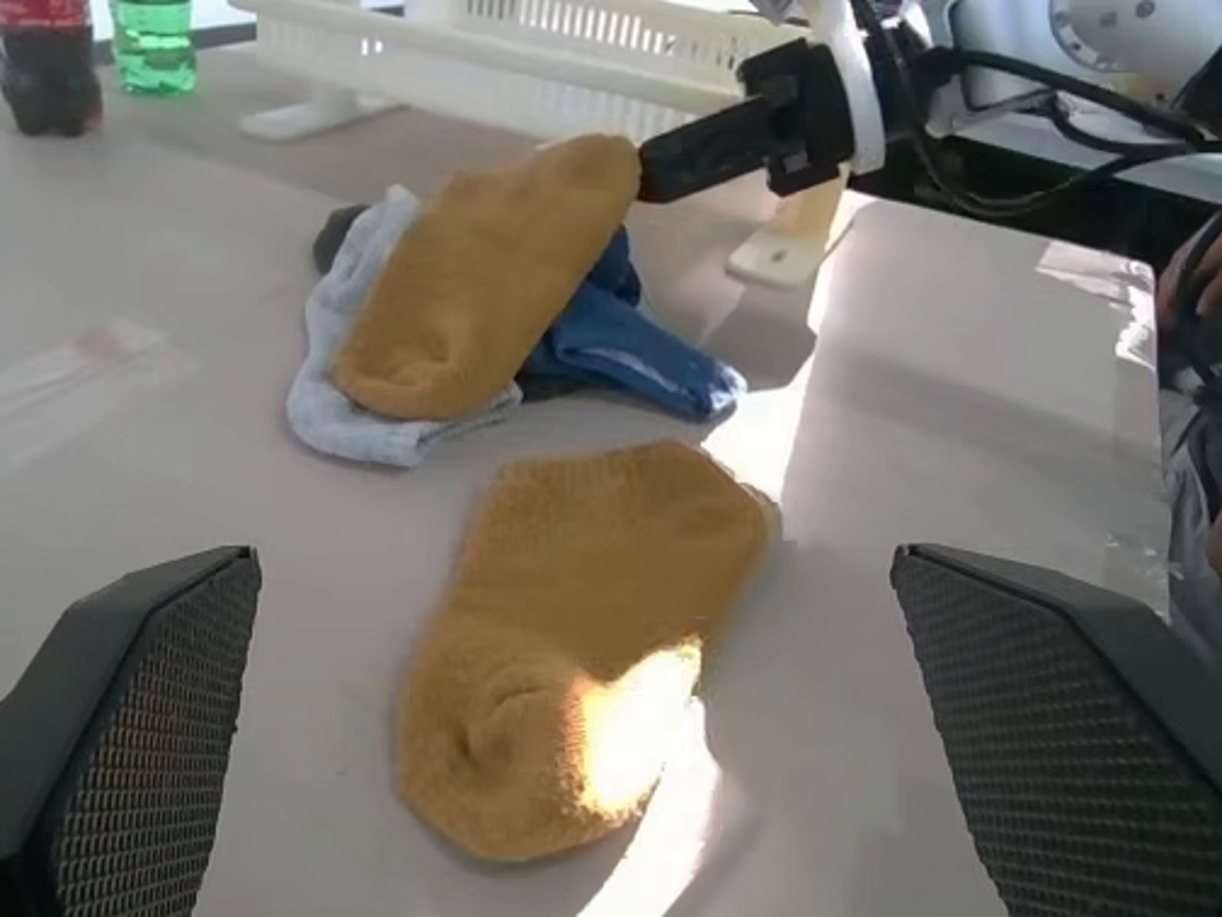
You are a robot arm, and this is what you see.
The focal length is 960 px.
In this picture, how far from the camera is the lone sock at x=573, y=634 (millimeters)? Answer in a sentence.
The lone sock at x=573, y=634 is at a depth of 282 millimeters.
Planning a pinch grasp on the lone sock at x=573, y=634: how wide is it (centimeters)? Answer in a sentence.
To fit around the lone sock at x=573, y=634, the fingers should spread 8.0 centimeters.
